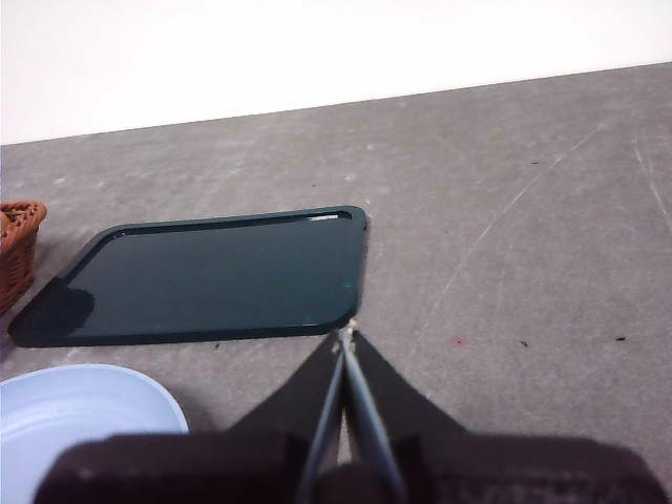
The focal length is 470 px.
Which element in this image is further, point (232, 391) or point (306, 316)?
point (306, 316)

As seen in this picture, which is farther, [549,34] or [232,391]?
[549,34]

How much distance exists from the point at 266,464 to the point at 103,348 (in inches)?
13.06

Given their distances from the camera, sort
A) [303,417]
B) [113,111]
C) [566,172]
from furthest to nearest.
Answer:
[113,111]
[566,172]
[303,417]

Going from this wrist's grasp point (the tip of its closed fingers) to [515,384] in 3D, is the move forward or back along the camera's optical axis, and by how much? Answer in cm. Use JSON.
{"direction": "forward", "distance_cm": 13.5}

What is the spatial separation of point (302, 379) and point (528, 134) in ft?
1.68

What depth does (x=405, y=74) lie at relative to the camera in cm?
72.2

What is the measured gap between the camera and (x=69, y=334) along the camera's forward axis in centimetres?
34.8

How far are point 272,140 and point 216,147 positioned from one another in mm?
81

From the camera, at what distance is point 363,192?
47.9 centimetres

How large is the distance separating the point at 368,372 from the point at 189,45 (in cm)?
75.8

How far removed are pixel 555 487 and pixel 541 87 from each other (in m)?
0.70

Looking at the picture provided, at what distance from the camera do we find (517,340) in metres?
0.28

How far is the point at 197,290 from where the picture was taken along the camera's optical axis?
368 mm

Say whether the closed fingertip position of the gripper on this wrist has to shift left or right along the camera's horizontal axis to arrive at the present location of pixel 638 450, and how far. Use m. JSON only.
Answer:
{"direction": "right", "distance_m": 0.134}

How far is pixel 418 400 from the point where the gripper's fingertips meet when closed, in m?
0.04

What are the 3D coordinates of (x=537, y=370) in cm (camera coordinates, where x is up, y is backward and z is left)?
(-6.6, -26.4, -10.7)

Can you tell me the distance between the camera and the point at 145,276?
39.7 cm

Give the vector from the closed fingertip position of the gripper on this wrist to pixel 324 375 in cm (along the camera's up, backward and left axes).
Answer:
(0.3, 2.3, 0.5)

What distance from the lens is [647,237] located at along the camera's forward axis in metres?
0.34

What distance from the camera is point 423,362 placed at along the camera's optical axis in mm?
282

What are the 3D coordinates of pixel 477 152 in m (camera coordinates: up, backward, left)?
(0.106, -0.515, -0.144)

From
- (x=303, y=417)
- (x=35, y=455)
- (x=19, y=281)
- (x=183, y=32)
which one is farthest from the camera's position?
(x=183, y=32)

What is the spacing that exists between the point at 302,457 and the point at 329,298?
264mm

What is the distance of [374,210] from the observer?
1.455 ft

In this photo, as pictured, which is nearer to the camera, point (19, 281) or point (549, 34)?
point (19, 281)

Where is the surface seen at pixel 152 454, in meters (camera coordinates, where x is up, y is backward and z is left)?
(-0.023, -0.055, 0.022)
